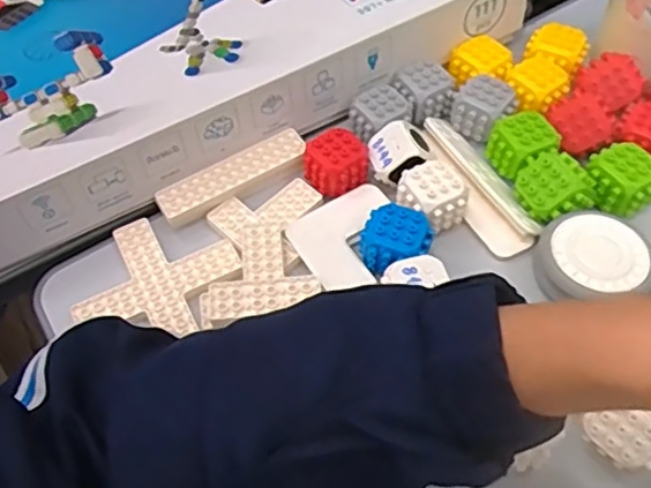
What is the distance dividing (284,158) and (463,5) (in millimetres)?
160

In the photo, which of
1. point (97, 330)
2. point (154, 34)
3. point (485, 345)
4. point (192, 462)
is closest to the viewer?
point (485, 345)

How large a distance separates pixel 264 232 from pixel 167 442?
172 millimetres

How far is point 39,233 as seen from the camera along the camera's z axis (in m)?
0.38

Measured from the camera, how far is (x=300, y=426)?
226 mm

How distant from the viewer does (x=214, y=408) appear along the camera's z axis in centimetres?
24.6

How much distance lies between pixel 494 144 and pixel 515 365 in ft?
0.81

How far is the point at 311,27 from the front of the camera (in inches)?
16.95

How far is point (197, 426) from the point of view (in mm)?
245

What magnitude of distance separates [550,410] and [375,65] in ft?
0.92

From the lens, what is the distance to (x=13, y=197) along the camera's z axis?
13.97 inches

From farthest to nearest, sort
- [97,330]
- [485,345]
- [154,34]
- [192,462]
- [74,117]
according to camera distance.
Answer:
[154,34] → [74,117] → [97,330] → [192,462] → [485,345]

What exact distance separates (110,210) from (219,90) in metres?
0.10

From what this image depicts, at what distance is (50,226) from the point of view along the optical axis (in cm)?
38.6

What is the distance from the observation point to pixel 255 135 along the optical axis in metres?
0.43

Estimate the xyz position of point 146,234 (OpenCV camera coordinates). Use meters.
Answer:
(-0.111, -0.006, 0.404)

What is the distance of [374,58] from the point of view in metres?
0.44

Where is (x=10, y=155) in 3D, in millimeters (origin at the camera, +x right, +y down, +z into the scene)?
(-184, -52, 371)

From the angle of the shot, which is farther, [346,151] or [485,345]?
[346,151]

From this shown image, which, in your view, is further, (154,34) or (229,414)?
(154,34)

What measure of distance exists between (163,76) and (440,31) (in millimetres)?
190

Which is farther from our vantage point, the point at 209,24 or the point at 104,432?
the point at 209,24

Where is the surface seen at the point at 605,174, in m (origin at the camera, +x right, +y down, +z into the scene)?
(0.161, -0.041, 0.409)
